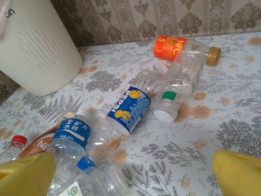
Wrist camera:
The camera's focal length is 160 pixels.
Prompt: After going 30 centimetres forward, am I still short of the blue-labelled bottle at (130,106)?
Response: No.

